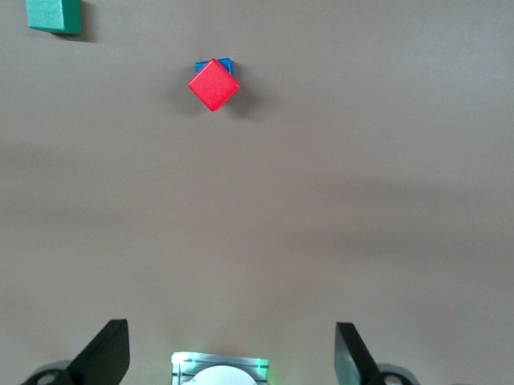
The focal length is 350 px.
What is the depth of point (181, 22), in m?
0.513
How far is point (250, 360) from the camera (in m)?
0.711
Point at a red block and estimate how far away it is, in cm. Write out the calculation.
Position in the image: (213, 86)
Opposite edges: (200, 71), (228, 99)
Apparent size = √((228 - 200)² + (99 - 71)²) = 40 px
Actual size ≈ 5.0 cm
Depth = focal length × actual size / apparent size = 350 × 5.0 / 40 = 43.8 cm
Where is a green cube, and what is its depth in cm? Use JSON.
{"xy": [53, 11], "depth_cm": 46.0}
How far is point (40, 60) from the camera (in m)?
0.529
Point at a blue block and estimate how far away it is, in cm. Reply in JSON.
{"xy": [225, 63], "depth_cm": 48.7}
